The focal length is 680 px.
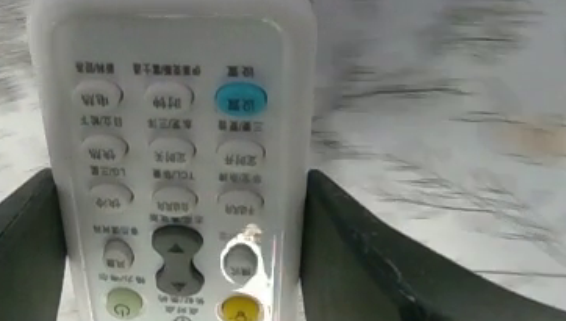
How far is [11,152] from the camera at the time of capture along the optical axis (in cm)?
24.0

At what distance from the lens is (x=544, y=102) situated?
144 millimetres

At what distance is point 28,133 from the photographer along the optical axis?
22.8 cm

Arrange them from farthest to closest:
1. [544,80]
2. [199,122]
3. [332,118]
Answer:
[332,118] → [544,80] → [199,122]

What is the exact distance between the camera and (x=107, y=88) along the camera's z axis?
0.112m

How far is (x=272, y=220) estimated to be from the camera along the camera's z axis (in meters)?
0.130

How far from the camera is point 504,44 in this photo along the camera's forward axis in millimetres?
140

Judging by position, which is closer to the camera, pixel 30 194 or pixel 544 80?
pixel 30 194

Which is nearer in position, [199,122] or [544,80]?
[199,122]

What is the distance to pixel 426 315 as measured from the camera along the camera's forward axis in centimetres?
7.5

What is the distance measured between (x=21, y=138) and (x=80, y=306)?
0.106 metres

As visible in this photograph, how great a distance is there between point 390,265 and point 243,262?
48 mm

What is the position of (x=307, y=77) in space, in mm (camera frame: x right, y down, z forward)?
(4, -14, 113)

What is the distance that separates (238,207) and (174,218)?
0.013 meters

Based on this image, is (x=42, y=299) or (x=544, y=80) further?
(x=544, y=80)

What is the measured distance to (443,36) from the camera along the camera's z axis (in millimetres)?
144

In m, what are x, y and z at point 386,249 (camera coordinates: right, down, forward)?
(0.014, 0.012, 0.100)

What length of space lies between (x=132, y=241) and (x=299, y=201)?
1.35 inches

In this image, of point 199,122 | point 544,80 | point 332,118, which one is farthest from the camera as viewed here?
point 332,118

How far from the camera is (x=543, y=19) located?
134mm

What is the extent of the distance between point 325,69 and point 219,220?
0.050 meters

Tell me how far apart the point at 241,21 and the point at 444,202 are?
0.085m

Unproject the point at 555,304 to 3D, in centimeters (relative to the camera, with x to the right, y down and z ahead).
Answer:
(6.4, 3.4, 17.6)
